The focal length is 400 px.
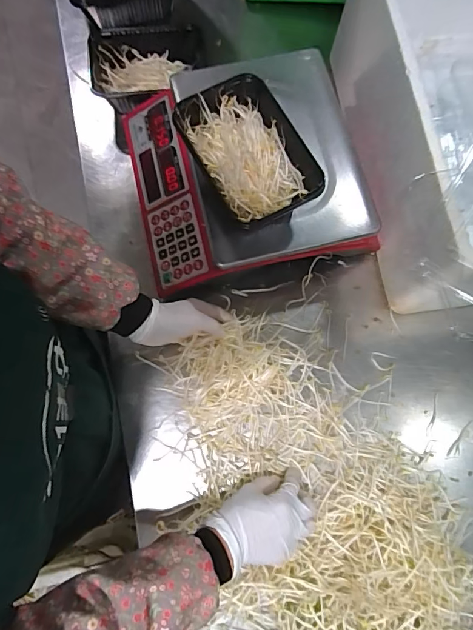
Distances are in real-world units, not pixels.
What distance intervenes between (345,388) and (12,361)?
43.3 centimetres

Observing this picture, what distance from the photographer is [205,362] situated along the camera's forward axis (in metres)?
0.558

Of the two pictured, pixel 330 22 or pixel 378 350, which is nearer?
pixel 378 350

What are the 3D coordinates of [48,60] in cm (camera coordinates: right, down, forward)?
(-77.5, -104.9, 167.1)

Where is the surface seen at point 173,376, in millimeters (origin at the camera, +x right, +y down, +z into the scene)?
(-90, 87, 572)

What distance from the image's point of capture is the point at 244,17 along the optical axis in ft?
2.498

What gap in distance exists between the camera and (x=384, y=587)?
486 mm

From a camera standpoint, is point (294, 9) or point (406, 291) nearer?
point (406, 291)

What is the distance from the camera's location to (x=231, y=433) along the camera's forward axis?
54.4 centimetres

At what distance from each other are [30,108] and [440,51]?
5.204 feet

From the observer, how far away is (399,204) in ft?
1.727

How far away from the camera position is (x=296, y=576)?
1.664ft

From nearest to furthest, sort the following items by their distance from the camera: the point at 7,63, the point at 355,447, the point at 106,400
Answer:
the point at 106,400 < the point at 355,447 < the point at 7,63

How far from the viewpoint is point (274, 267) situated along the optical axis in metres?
0.622

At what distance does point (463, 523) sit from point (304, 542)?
0.702 ft

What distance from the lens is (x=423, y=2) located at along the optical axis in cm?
63.8

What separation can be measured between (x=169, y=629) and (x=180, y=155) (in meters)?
0.547

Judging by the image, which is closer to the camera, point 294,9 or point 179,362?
point 179,362

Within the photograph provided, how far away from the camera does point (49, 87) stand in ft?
5.442

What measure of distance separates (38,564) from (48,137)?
1.692 m

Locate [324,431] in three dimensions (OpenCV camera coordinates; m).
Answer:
(0.120, 0.158, 0.550)

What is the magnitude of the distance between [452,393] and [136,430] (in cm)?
45.0

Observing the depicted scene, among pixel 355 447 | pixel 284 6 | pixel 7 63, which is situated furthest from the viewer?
pixel 7 63
